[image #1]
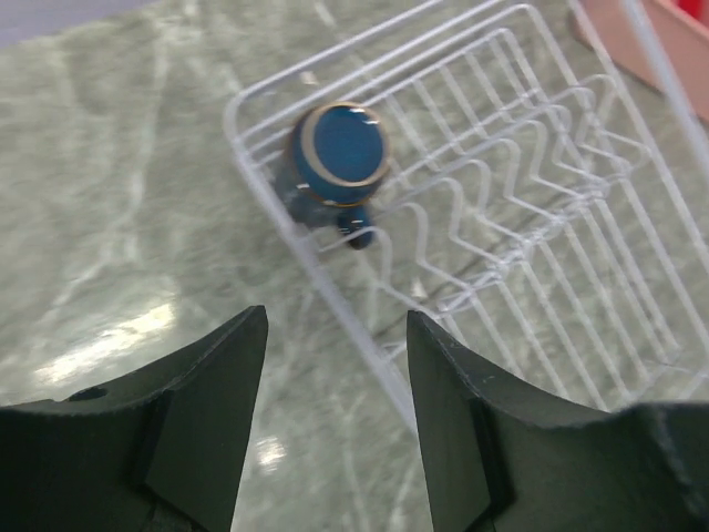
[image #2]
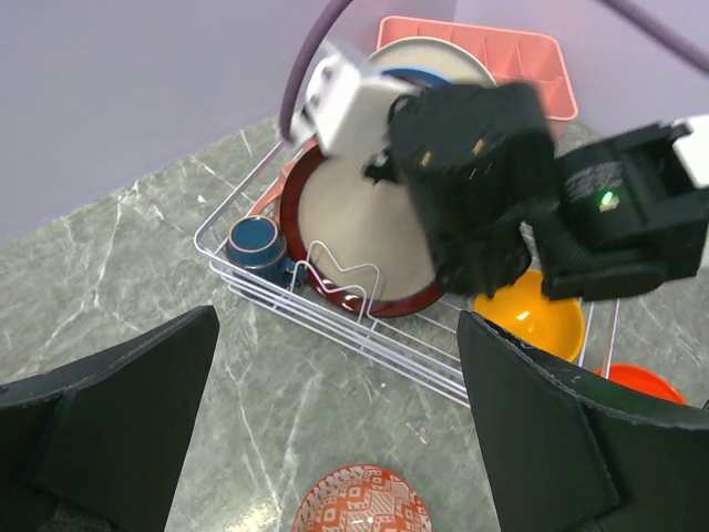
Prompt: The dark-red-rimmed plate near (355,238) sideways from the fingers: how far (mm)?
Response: right: 5 millimeters

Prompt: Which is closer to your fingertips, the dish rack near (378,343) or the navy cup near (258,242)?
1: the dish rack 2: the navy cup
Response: 2: the navy cup

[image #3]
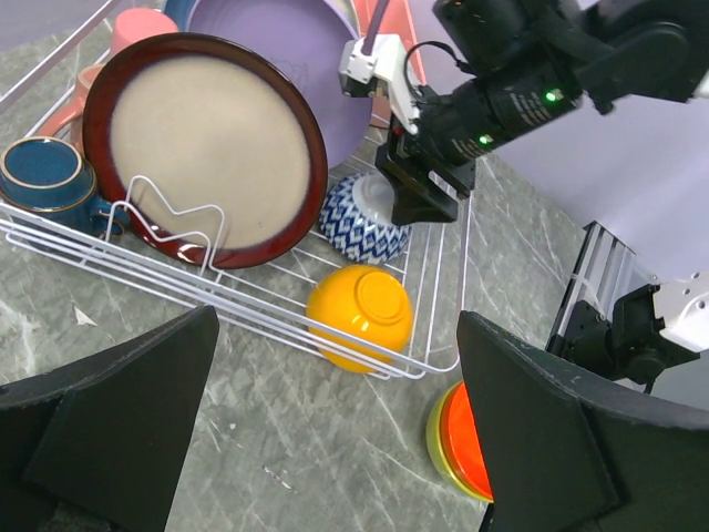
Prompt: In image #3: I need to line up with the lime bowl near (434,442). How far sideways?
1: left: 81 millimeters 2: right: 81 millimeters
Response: 2: right: 81 millimeters

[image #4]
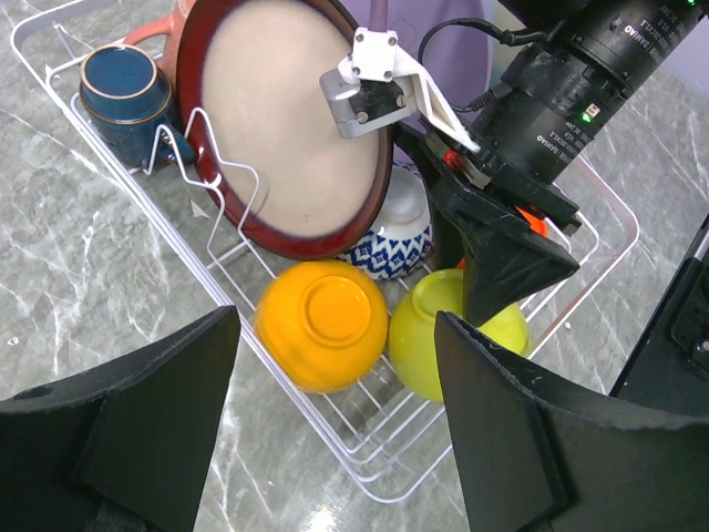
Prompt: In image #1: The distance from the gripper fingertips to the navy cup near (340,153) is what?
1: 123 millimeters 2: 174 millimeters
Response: 1: 123 millimeters

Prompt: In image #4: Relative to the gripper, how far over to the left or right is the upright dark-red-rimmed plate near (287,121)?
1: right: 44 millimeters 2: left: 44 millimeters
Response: 2: left: 44 millimeters

